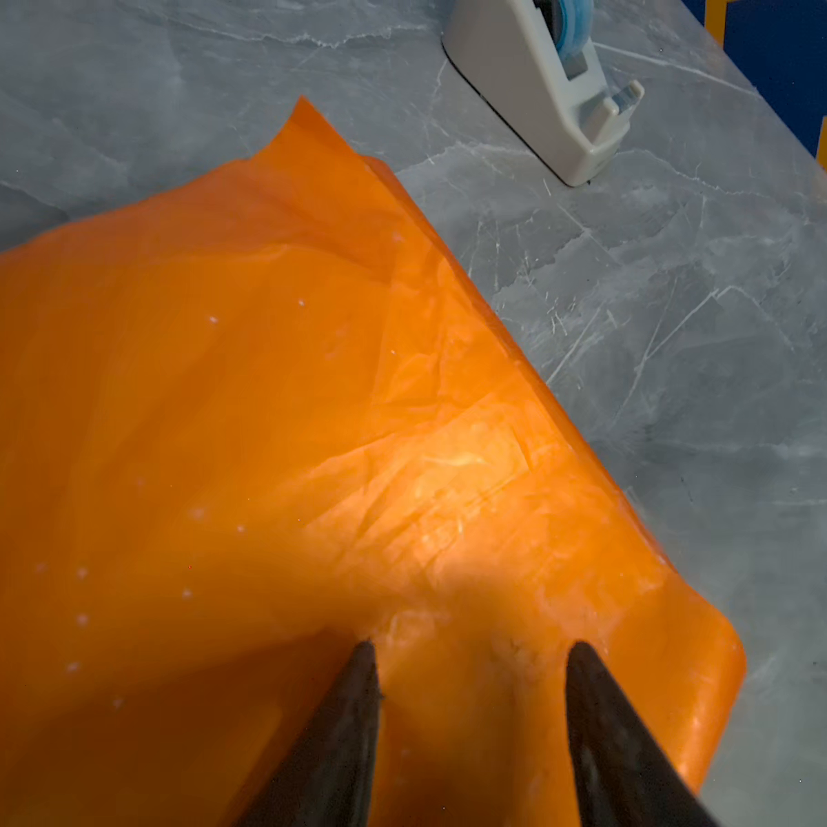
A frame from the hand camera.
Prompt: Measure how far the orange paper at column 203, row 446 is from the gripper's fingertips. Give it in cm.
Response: 7.1

